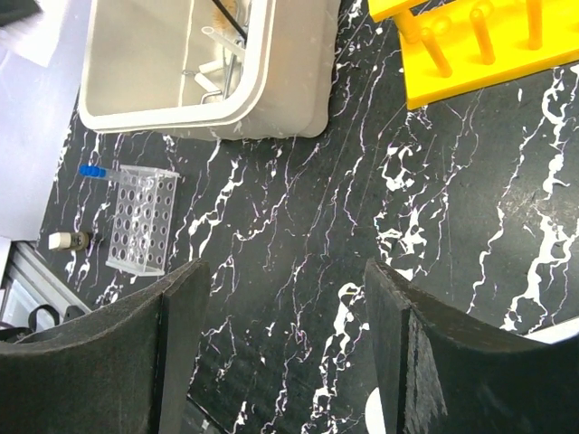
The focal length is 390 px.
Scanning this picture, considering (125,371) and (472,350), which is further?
(125,371)

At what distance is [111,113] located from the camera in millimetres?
383

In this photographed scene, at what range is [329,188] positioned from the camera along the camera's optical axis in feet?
1.255

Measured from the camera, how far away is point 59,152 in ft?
2.234

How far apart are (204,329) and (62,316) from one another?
313 mm

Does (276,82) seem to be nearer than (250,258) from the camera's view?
Yes

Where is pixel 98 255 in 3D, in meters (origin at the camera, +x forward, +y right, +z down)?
(0.592, -0.284, 0.057)

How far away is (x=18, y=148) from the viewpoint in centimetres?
68.0

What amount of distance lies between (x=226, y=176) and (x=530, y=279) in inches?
12.67

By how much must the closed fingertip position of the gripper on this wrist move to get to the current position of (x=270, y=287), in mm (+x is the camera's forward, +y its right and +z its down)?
(263, -18, 54)

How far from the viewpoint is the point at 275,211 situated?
417 millimetres

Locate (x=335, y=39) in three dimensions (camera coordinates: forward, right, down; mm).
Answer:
(382, 45, -174)

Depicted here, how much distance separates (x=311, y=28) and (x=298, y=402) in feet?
1.131

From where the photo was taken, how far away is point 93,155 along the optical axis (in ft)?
2.029

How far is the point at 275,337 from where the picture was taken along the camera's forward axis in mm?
403

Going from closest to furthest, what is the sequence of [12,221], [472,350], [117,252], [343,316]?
[472,350] → [343,316] → [117,252] → [12,221]

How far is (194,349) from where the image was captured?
0.428 ft

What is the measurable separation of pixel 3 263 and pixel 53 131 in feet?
0.865

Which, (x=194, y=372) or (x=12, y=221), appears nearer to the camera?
(x=194, y=372)

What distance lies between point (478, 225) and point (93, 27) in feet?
1.257

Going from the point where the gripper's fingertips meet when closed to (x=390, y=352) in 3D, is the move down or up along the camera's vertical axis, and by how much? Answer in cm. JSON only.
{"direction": "down", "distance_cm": 1.8}

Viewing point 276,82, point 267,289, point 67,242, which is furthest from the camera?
point 67,242

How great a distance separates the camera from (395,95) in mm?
352

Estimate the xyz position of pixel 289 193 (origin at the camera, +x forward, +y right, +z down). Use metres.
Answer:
(0.409, 0.000, -0.025)

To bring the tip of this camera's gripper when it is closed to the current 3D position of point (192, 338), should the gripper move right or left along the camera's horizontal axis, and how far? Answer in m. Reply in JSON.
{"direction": "left", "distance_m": 0.029}

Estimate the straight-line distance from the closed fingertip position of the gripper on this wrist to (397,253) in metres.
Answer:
0.214

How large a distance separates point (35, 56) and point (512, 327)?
0.422m
